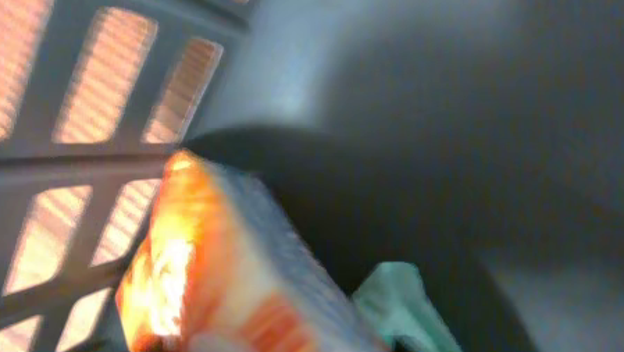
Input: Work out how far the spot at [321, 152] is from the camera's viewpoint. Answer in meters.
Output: 0.116
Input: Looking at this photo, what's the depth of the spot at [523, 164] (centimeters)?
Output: 10.6
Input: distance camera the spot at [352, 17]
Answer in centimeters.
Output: 10.9
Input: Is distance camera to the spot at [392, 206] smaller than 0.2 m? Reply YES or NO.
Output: YES
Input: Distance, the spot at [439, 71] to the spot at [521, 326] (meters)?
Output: 0.063
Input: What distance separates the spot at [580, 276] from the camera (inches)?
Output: 4.2
